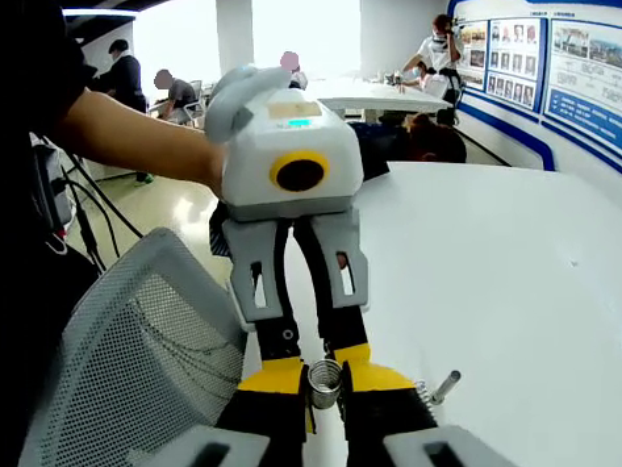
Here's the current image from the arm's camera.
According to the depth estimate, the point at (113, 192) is 9.3 ft from the camera.
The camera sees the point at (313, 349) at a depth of 1.0 ft.
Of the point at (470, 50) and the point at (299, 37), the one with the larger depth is the point at (299, 37).
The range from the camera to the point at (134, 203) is 8.2 ft.
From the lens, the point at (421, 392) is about 0.8 ft away.
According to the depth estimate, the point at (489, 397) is 0.7 ft from the camera.
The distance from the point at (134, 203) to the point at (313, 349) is 9.6 ft.
